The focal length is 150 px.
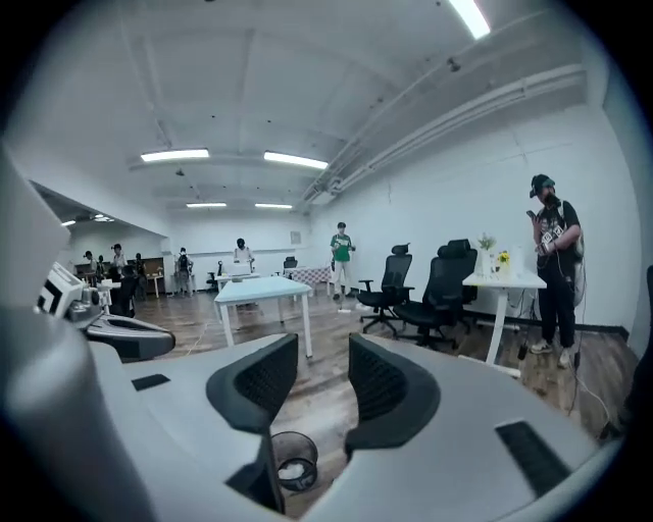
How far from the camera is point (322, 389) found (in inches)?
38.34

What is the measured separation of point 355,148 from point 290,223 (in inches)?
161.33

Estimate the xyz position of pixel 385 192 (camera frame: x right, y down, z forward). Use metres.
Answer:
(1.314, -1.430, 3.030)

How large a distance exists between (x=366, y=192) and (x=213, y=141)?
363.0 centimetres

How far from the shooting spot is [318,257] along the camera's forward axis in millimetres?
5924

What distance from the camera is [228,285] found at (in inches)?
63.67

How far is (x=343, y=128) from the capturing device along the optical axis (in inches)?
100.82

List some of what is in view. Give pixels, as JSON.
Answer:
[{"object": "trash can", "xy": [295, 461]}]

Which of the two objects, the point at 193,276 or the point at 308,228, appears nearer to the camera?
the point at 193,276

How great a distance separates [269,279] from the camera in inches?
78.44

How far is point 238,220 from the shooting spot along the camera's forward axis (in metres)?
5.351

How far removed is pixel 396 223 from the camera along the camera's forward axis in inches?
111.58

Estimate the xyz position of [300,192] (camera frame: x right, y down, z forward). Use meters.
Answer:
(-0.791, -2.272, 4.982)

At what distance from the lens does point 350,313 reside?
8.405 ft

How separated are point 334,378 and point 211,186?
18.032ft

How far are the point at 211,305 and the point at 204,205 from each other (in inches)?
112.16

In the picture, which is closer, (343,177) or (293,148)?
(293,148)

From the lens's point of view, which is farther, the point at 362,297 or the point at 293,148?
the point at 293,148
